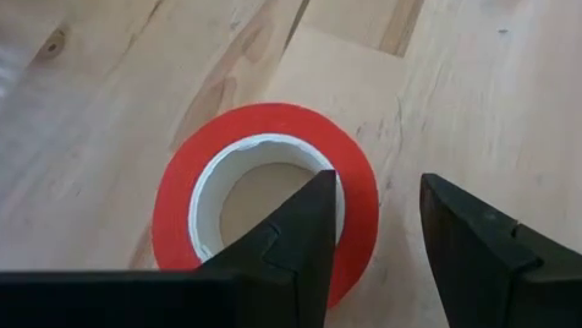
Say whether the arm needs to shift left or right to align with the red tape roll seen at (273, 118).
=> left
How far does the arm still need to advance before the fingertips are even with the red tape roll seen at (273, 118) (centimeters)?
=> 1.3 cm
